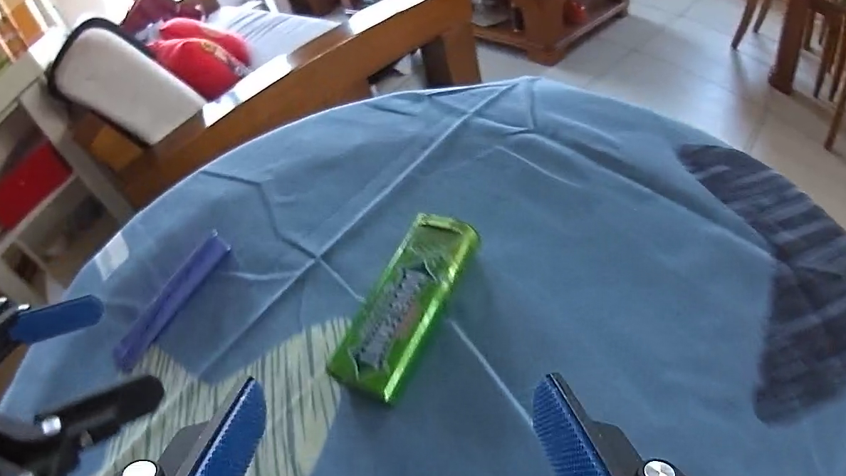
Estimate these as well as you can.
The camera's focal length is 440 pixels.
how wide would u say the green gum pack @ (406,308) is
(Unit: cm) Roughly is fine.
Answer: Around 3 centimeters, I'd say.
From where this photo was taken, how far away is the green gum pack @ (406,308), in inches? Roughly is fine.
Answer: Roughly 7 inches.
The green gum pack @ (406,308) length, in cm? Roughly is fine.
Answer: Estimated 8 centimeters.
